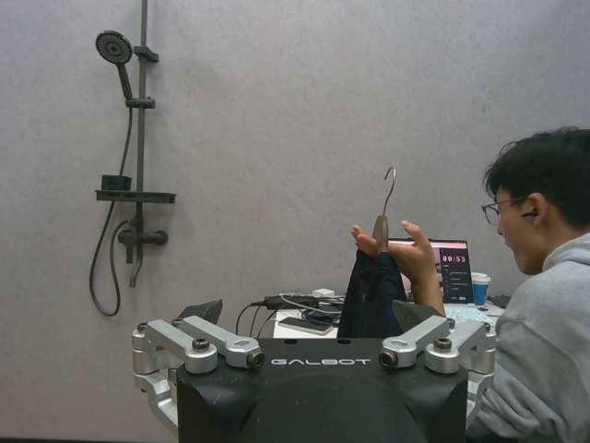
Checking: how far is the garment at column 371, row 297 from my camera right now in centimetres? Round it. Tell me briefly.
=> It's about 59 centimetres away.
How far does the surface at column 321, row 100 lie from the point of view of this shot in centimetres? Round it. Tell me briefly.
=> Somewhere near 146 centimetres.
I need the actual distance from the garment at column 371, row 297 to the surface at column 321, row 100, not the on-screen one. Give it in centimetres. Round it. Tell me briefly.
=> Just about 107 centimetres.
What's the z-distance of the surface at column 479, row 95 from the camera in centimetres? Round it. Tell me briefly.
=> The surface at column 479, row 95 sits about 145 centimetres away.
